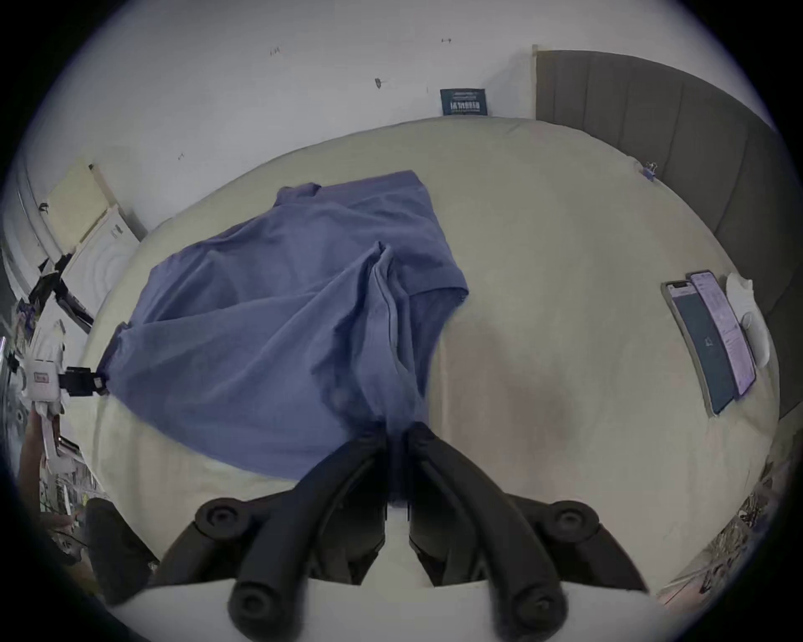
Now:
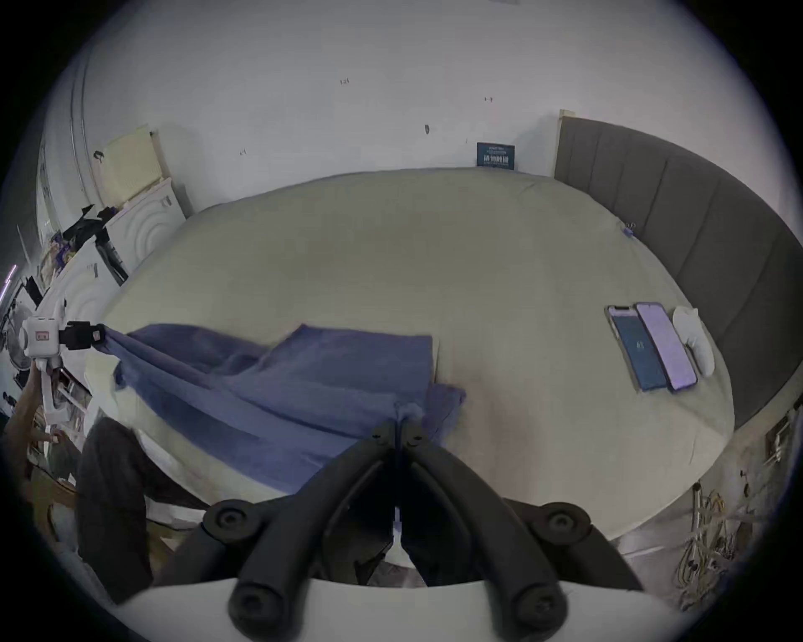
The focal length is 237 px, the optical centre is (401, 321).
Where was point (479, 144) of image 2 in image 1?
[443, 91]
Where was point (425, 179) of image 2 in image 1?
[382, 136]
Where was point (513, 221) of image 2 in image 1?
[506, 166]
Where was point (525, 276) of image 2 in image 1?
[549, 247]
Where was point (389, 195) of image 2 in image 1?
[336, 162]
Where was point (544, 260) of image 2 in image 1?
[567, 216]
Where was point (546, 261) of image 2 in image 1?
[571, 217]
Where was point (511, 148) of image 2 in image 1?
[481, 92]
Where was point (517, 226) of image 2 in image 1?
[514, 172]
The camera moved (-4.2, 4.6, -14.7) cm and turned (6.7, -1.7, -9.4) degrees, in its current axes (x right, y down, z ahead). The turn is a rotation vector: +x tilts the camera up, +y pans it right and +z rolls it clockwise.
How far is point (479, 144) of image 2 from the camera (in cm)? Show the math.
Match in image 1: (443, 91)
Lens distortion: too large to triangulate
Estimated depth ≈ 83.8 cm
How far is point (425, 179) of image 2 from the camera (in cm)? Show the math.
Match in image 1: (382, 136)
Lens distortion: too large to triangulate
Estimated depth ≈ 74.1 cm
